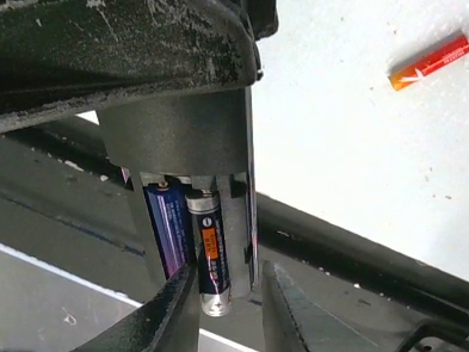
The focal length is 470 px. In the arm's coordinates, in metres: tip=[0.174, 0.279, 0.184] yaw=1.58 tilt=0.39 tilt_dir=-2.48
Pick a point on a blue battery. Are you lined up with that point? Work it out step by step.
Blue battery: pixel (166, 232)
Going straight down, the gripper lands at: (230, 269)
Offset right in the image ≈ -0.018 m
Offset up in the image ≈ 0.017 m
Image right, in the arm's axes = (cos(yaw), sin(yaw)) = (cos(1.58), sin(1.58)) = (-0.009, 1.000)
Image up, in the arm's axes = (-sin(yaw), cos(yaw)) = (-1.000, -0.009)
Move = offset right * image right + offset up * image up = -0.018 * (-0.009, 1.000) + 0.017 * (-1.000, -0.009) = (-0.017, -0.018) m
New position = tip + move = (0.174, 0.279) + (-0.017, -0.018) = (0.157, 0.261) m
Distance to move = sqrt((-0.017)^2 + (-0.018)^2) = 0.025 m
Lined up (within 0.02 m)? 0.025 >= 0.02, so no
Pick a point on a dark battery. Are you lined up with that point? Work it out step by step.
Dark battery: pixel (209, 247)
Going straight down, the gripper lands at: (230, 269)
Offset right in the image ≈ -0.005 m
Offset up in the image ≈ 0.012 m
Image right, in the arm's axes = (cos(yaw), sin(yaw)) = (cos(1.58), sin(1.58)) = (-0.009, 1.000)
Image up, in the arm's axes = (-sin(yaw), cos(yaw)) = (-1.000, -0.009)
Move = offset right * image right + offset up * image up = -0.005 * (-0.009, 1.000) + 0.012 * (-1.000, -0.009) = (-0.012, -0.005) m
New position = tip + move = (0.174, 0.279) + (-0.012, -0.005) = (0.162, 0.274) m
Distance to move = sqrt((-0.012)^2 + (-0.005)^2) = 0.013 m
Lined up (within 0.02 m)? 0.013 < 0.02, so yes
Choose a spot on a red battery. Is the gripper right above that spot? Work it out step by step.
Red battery: pixel (430, 60)
Going straight down, the gripper lands at: (230, 269)
Offset right in the image ≈ 0.069 m
Offset up in the image ≈ 0.028 m
Image right, in the arm's axes = (cos(yaw), sin(yaw)) = (cos(1.58), sin(1.58)) = (-0.009, 1.000)
Image up, in the arm's axes = (-sin(yaw), cos(yaw)) = (-1.000, -0.009)
Move = offset right * image right + offset up * image up = 0.069 * (-0.009, 1.000) + 0.028 * (-1.000, -0.009) = (-0.029, 0.069) m
New position = tip + move = (0.174, 0.279) + (-0.029, 0.069) = (0.145, 0.348) m
Distance to move = sqrt((-0.029)^2 + 0.069^2) = 0.075 m
Lined up (within 0.02 m)? 0.075 >= 0.02, so no
